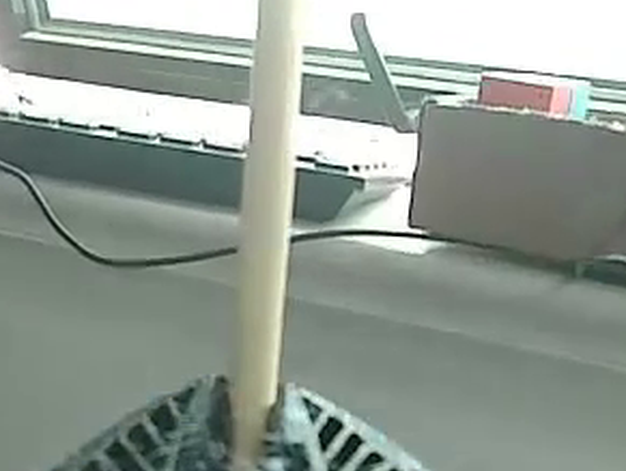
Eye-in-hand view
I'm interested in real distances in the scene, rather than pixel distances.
A straight line from the spot at 162,284 to the spot at 272,267 would be 330 mm long.
A straight line from the spot at 143,170 to the spot at 39,424 would be 153 mm long.
A straight line from the spot at 491,454 to the spot at 63,422 would be 209 mm long.
The image puts the spot at 586,317 at a depth of 346 mm.
Between the spot at 63,422 and the spot at 491,454, the more distant from the lens is the spot at 63,422.
The spot at 39,424 appears at a camera distance of 478 mm.
The camera is separated from the spot at 162,284 by 444 mm.
